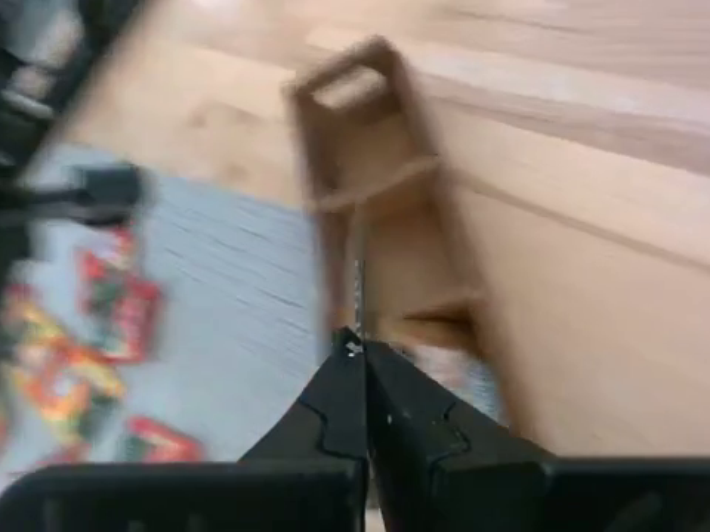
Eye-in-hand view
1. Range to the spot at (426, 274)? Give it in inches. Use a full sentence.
The spot at (426, 274) lies at roughly 11.1 inches from the camera.
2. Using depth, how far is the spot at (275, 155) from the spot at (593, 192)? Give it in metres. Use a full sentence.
As the crow flies, the spot at (275, 155) to the spot at (593, 192) is 0.221 metres.
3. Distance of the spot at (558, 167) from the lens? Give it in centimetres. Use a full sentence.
Along the camera's viewing axis, the spot at (558, 167) is 27.7 centimetres out.
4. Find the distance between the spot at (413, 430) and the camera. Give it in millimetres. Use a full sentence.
The spot at (413, 430) is at a depth of 66 millimetres.
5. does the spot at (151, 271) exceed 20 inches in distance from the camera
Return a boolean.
false
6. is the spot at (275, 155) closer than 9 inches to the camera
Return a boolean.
false
